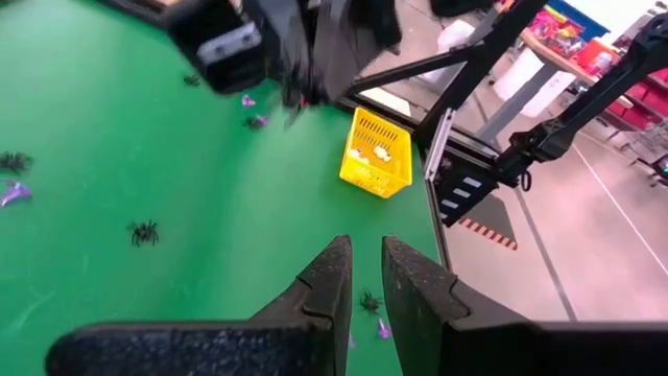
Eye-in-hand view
The correct sideways move for the gripper to avoid the small purple trinket at (17, 192) is to the right.
In the camera's frame, moving the small purple trinket at (17, 192) to where the small black spider at (15, 161) is takes 19mm to the left, 31mm up and 18mm forward.
